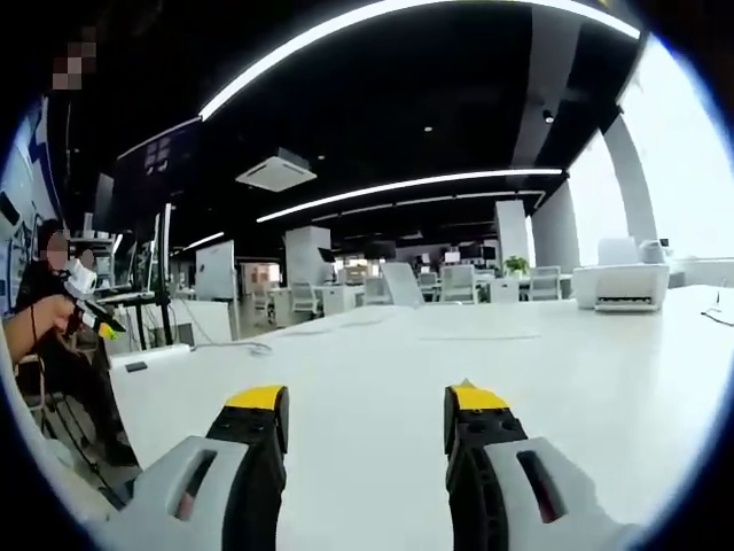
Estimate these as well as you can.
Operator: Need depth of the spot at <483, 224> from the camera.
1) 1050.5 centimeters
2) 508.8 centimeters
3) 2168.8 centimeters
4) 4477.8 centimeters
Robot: 2
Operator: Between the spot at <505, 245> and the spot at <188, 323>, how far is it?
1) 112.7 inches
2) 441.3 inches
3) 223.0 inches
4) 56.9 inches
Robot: 3
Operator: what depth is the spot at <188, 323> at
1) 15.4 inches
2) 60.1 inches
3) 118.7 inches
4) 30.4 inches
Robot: 2
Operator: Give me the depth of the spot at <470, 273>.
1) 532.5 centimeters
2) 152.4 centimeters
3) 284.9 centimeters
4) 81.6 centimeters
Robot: 3
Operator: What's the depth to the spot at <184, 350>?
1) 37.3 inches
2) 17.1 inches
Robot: 2
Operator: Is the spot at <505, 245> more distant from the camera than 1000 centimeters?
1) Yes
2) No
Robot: 2
